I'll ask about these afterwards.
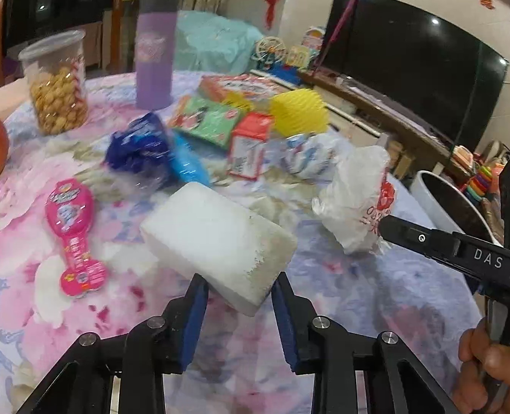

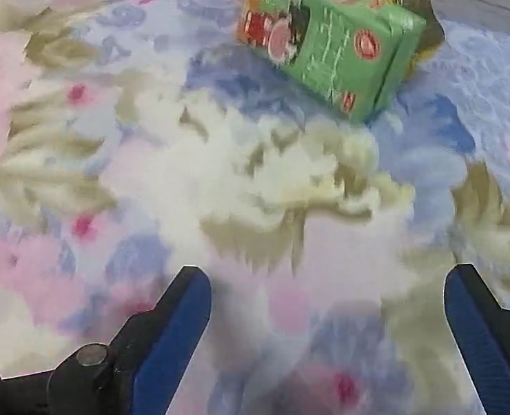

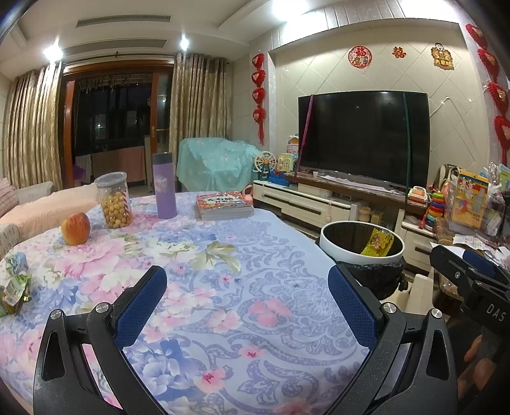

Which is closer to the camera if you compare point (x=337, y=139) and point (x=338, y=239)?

point (x=338, y=239)

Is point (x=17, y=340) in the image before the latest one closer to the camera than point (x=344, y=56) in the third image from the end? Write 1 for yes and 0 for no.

1

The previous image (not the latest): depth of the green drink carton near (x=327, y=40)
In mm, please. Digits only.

170

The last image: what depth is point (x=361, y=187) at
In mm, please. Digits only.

1255

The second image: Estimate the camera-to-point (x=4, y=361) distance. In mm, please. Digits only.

115

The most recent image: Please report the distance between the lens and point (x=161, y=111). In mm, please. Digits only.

2486

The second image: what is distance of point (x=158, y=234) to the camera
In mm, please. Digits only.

142

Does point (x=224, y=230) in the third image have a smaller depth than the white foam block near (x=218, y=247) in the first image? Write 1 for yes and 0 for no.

0

